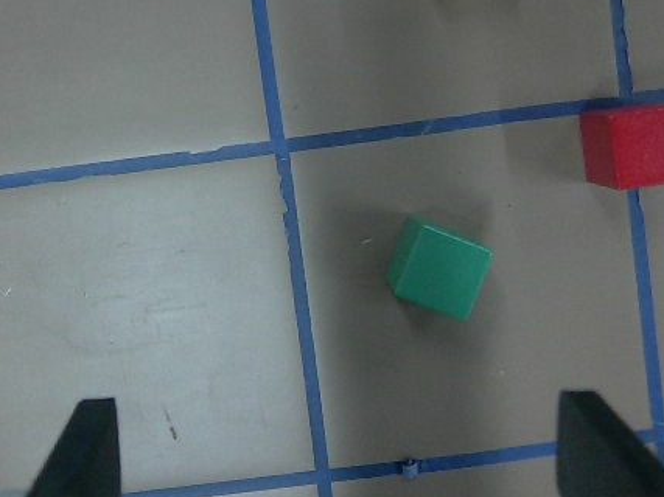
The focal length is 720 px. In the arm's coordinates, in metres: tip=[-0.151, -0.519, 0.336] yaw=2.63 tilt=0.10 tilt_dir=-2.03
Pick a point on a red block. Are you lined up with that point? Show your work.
Red block: at (636, 148)
Where the gripper would land: (301, 228)
Gap right in the image ≈ 0.209 m
Gap up in the image ≈ 0.052 m
Image right, in the arm's axes = (cos(yaw), sin(yaw)) = (cos(2.63), sin(2.63)) = (-0.872, 0.490)
Image up, in the arm's axes = (-sin(yaw), cos(yaw)) = (-0.490, -0.872)
Move = gap right * image right + gap up * image up = 0.209 * (-0.872, 0.490) + 0.052 * (-0.490, -0.872) = (-0.208, 0.057) m
Target = tip + move = (-0.151, -0.519) + (-0.208, 0.057) = (-0.359, -0.462) m
Distance to move = sqrt((-0.208)^2 + 0.057^2) = 0.216 m
Lined up (within 0.02 m)? 0.216 >= 0.02, so no
